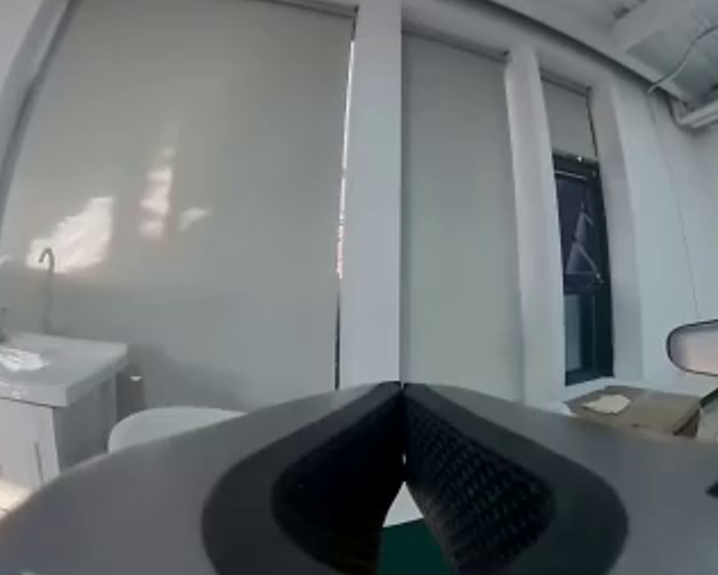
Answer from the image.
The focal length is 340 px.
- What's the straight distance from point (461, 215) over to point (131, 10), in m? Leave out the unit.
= 2.03
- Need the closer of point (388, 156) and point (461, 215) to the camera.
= point (388, 156)
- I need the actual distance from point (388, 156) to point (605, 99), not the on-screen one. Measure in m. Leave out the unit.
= 1.97
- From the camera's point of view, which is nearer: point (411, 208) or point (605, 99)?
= point (411, 208)
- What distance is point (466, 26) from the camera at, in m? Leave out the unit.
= 1.64
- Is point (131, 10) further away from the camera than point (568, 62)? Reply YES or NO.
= NO
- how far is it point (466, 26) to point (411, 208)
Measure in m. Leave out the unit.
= 1.23
